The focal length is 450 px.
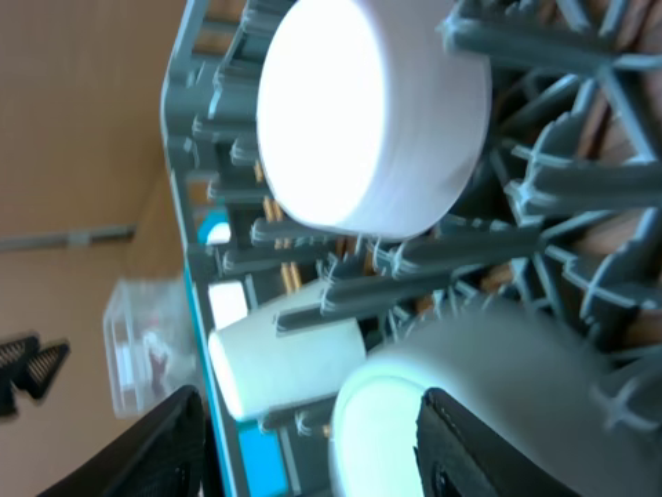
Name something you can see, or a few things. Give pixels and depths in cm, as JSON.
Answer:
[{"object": "white bowl", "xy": [465, 373], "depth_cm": 14.4}]

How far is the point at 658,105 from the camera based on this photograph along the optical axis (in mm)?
160

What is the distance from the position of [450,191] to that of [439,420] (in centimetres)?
11.7

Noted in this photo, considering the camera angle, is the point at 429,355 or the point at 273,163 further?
the point at 273,163

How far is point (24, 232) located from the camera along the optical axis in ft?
2.970

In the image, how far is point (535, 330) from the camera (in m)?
0.170

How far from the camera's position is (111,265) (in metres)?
1.129

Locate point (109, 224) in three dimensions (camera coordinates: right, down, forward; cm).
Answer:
(-49.8, -5.4, 97.9)

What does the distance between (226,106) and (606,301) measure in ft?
1.033

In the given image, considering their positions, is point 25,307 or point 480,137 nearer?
point 480,137

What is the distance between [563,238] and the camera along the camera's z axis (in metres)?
0.186

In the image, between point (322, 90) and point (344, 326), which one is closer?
point (322, 90)

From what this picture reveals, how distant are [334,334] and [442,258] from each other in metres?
0.122

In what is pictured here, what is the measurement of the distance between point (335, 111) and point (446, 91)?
4.1 cm

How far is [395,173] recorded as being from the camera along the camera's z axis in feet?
0.533

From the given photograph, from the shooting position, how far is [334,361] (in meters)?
0.265

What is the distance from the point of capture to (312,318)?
24.0cm

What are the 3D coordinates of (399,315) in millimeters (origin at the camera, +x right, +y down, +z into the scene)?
(39, 39, 261)
